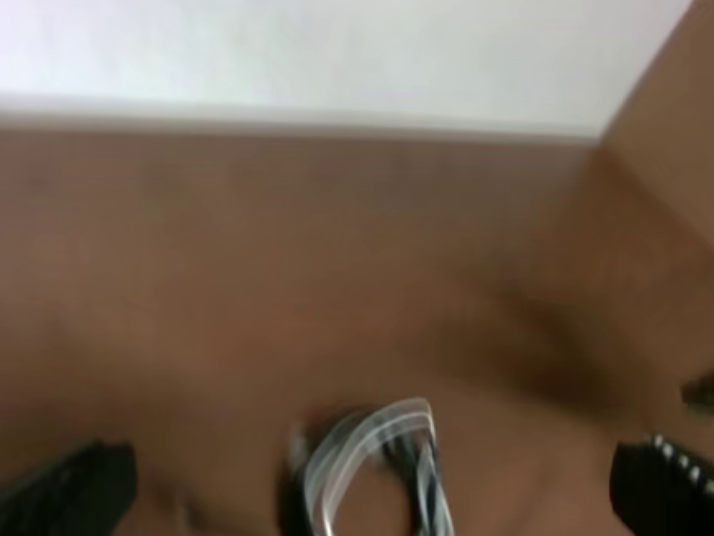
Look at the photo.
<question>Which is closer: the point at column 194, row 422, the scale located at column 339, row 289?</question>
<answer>I'd need a view that shows the scale, and this one doesn't.</answer>
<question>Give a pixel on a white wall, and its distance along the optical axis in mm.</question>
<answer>column 259, row 49, 642 mm</answer>
